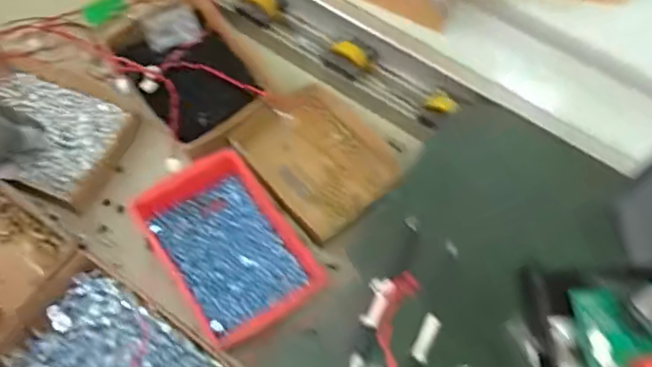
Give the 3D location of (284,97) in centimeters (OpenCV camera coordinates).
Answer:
(-5.3, -11.1, 74.6)

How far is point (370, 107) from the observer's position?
740mm

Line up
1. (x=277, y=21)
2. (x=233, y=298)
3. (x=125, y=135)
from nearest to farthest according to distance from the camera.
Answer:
(x=233, y=298), (x=125, y=135), (x=277, y=21)

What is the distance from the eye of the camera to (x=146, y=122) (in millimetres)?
703

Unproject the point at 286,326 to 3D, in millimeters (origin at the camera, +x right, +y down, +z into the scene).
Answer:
(-40, 146, 595)

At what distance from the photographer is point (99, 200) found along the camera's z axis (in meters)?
0.700

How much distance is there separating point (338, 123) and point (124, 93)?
27.1 cm

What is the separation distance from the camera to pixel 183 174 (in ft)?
2.183

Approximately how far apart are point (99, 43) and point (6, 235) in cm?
27.3

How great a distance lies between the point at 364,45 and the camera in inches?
29.55

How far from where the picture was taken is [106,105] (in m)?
0.731

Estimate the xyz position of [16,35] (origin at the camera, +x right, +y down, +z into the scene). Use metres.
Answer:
(-0.415, -0.198, 0.783)

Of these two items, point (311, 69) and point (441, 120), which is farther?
point (311, 69)

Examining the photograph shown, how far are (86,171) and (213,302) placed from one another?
8.93 inches

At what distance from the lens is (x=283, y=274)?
647 mm

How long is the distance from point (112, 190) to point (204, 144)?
0.124 metres

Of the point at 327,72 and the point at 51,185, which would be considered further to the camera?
the point at 327,72

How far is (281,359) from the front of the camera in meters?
0.578

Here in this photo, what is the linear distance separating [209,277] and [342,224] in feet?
0.536

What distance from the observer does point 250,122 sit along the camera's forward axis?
0.697 meters

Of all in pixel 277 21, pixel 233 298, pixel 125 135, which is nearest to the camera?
pixel 233 298

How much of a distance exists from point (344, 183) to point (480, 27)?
265mm
